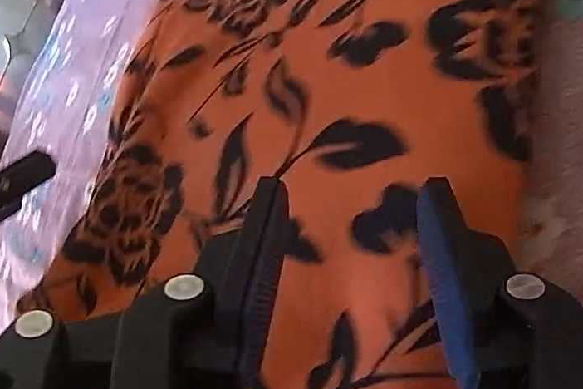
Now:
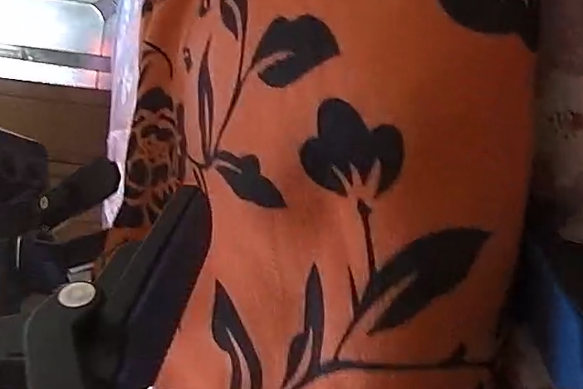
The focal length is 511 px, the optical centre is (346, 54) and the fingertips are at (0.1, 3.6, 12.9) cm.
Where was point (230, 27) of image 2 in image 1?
[280, 113]
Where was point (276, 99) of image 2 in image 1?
[333, 178]
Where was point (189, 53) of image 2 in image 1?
[204, 122]
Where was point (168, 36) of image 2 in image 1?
[167, 101]
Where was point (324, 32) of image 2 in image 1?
[391, 138]
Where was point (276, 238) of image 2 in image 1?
[308, 288]
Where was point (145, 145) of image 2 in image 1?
[124, 192]
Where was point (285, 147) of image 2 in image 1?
[335, 216]
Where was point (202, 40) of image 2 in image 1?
[231, 115]
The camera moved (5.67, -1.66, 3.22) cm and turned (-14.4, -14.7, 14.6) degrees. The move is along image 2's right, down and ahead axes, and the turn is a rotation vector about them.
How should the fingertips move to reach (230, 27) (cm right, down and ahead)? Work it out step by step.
Same point in image 1: (280, 113)
Lens distortion: small
With the camera's turn undone = (280, 113) rotated by (14.4, 14.7, -14.6) degrees = (412, -17)
Disparity in x = 412 - 230 = 182 px
Pixels from centre = 412 - 346 = 66 px
Depth = (focal length · move right - pixels from centre · move ahead) / disparity = (511 · 5.67 - 66 · 3.22) / 182 = (2897.37 - 212.52) / 182 = 2684.85 / 182 = 14.8 cm
Right of the camera = (x - centre x) · depth / focal length = (230 - 346) · 14.8 / 511 = -3.4 cm
Down from the camera = (y - centre y) · depth / focal length = (27 - 54) · 14.8 / 511 = -0.8 cm
Offset = (right, down, depth) - fingertips = (-3.4, -0.8, 14.8) - (0.1, 3.6, 12.9) = (-3.5, -4.4, 1.9) cm
Would the fingertips close on that exact spot? no
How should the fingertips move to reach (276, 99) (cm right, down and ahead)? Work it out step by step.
Same point in image 1: (333, 178)
Lens distortion: small
With the camera's turn undone = (333, 178) rotated by (14.4, 14.7, -14.6) degrees = (480, 32)
Disparity in x = 480 - 276 = 204 px
Pixels from centre = 480 - 346 = 134 px
Depth = (focal length · move right - pixels from centre · move ahead) / disparity = (511 · 5.67 - 134 · 3.22) / 204 = (2897.37 - 431.48) / 204 = 2465.89 / 204 = 12.1 cm
Right of the camera = (x - centre x) · depth / focal length = (276 - 346) · 12.1 / 511 = -1.7 cm
Down from the camera = (y - centre y) · depth / focal length = (99 - 54) · 12.1 / 511 = 1.1 cm
Offset = (right, down, depth) - fingertips = (-1.7, 1.1, 12.1) - (0.1, 3.6, 12.9) = (-1.8, -2.5, -0.8) cm
Would the fingertips close on that exact spot? no
